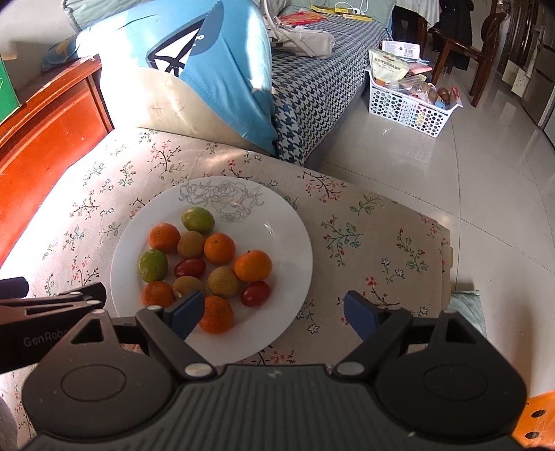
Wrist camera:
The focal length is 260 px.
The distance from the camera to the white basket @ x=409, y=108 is 34.6 inches.
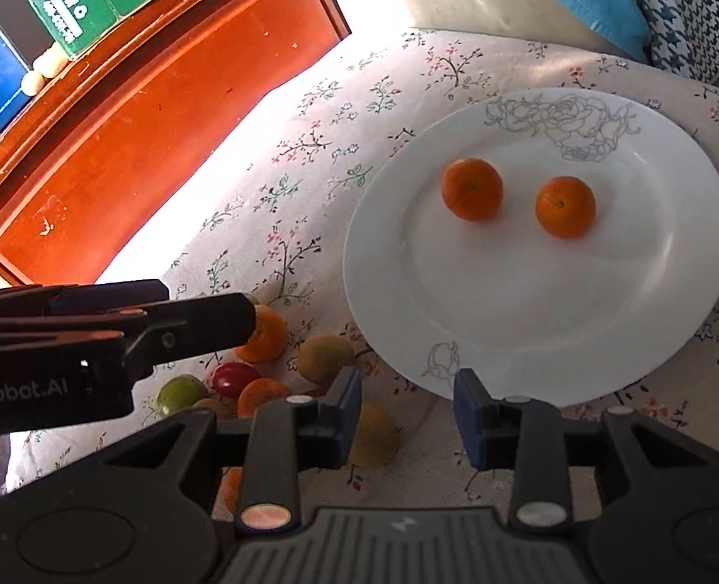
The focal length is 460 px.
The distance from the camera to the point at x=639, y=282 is 7.1 inches.
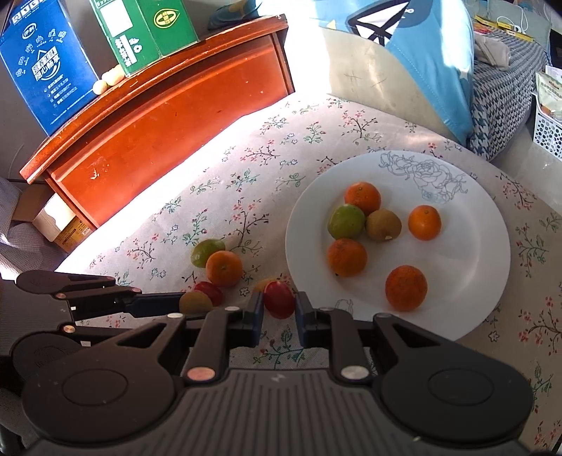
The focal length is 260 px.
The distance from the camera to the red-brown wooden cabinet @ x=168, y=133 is 14.4 inches.
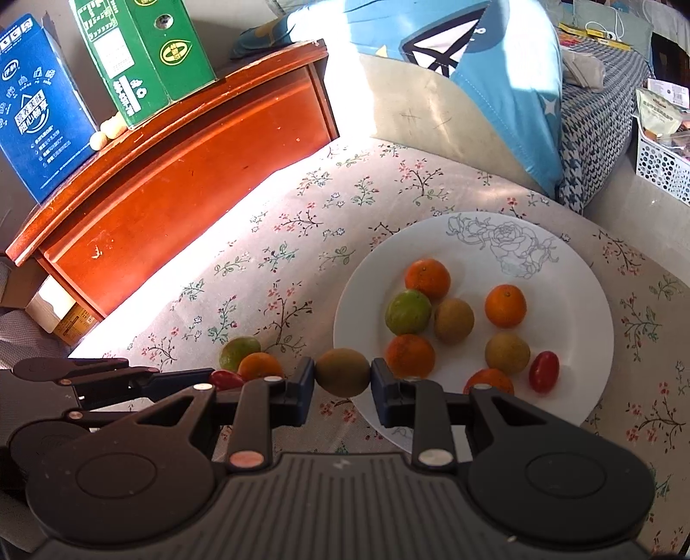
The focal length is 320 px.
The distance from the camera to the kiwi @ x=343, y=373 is 5.0 inches.
